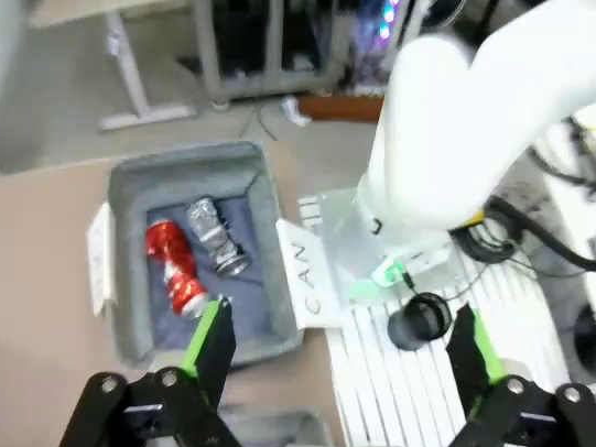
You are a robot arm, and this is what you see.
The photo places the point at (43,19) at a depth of 113.8 centimeters.
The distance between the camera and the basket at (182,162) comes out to 54.9 centimeters.
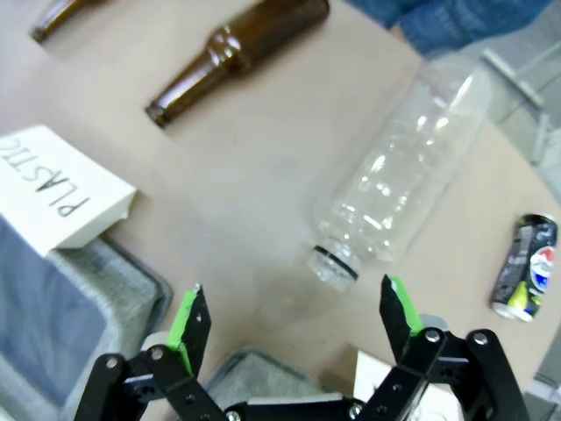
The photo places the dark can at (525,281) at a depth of 25.4 centimeters.
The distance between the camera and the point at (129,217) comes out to 25.9 centimeters.
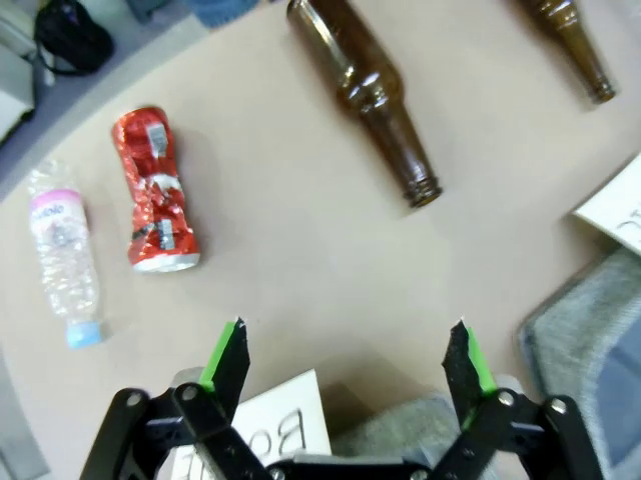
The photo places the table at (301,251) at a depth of 27.0 centimeters.
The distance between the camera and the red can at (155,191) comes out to 23.8 centimeters.
